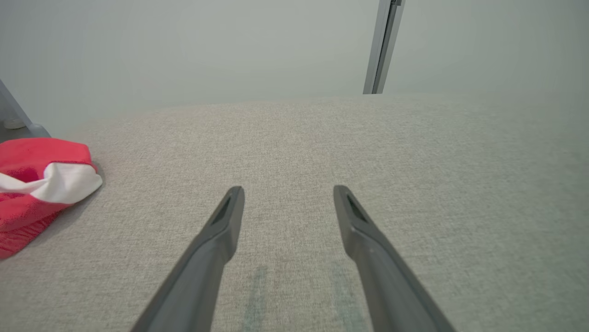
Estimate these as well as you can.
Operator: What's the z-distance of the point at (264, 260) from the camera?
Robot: 14.7 centimeters.
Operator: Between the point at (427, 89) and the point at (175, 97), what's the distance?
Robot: 72.9 centimeters.
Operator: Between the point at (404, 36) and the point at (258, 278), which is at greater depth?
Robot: The point at (404, 36).
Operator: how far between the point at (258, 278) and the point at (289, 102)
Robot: 27.6 centimeters.
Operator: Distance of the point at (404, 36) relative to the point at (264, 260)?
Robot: 66.9 centimeters.
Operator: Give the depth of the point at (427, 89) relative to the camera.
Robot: 67.2 centimeters.
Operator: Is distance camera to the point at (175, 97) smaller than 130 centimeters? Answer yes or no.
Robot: Yes.
